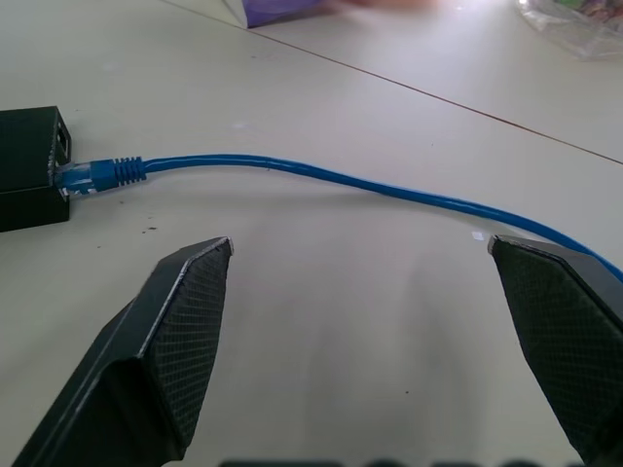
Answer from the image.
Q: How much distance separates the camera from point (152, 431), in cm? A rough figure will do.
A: approximately 6 cm
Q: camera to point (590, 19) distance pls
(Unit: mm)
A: approximately 299 mm
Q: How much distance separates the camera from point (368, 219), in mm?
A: approximately 150 mm
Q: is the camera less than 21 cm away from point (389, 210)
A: yes
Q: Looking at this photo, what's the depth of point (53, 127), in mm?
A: approximately 144 mm
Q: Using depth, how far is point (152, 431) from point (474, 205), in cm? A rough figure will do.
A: approximately 14 cm
